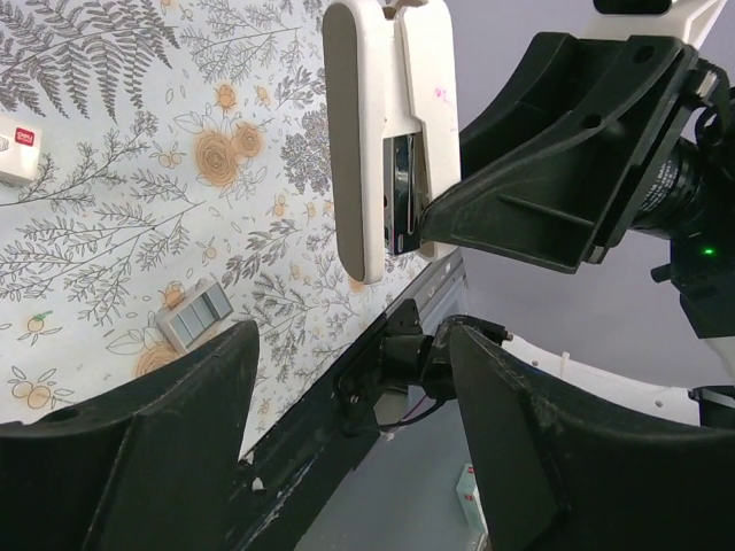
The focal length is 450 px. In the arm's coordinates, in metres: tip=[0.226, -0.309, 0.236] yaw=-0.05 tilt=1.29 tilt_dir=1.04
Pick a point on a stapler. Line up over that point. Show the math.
Stapler: at (388, 54)
Spot straight below the gripper: (51, 335)
Error right in the picture ≈ -0.008 m, ignoring height (the point only appears right of the landing spot because of the viewpoint)
Error up in the picture ≈ 0.091 m
Picture right, in the arm's axes = (cos(yaw), sin(yaw)) = (cos(-0.05), sin(-0.05)) = (0.999, -0.050)
Picture up, in the arm's axes = (-sin(yaw), cos(yaw)) = (0.050, 0.999)
Move = error right × picture right + error up × picture up = -0.008 × (0.999, -0.050) + 0.091 × (0.050, 0.999) = (-0.003, 0.091) m
Target = tip + move = (0.226, -0.309) + (-0.003, 0.091) = (0.223, -0.218) m
Distance to move = √((-0.003)² + 0.091²) = 0.091 m
Already lined up (within 0.02 m)? 0.091 ≥ 0.02, so no
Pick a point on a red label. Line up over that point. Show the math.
Red label: at (24, 137)
Spot straight below the gripper: (51, 335)
Error right in the picture ≈ -0.032 m
Error up in the picture ≈ 0.107 m
Picture right, in the arm's axes = (cos(yaw), sin(yaw)) = (cos(-0.05), sin(-0.05)) = (0.999, -0.050)
Picture up, in the arm's axes = (-sin(yaw), cos(yaw)) = (0.050, 0.999)
Move = error right × picture right + error up × picture up = -0.032 × (0.999, -0.050) + 0.107 × (0.050, 0.999) = (-0.027, 0.108) m
Target = tip + move = (0.226, -0.309) + (-0.027, 0.108) = (0.199, -0.201) m
Distance to move = √((-0.027)² + 0.108²) = 0.111 m
Already lined up (within 0.02 m)? 0.111 ≥ 0.02, so no
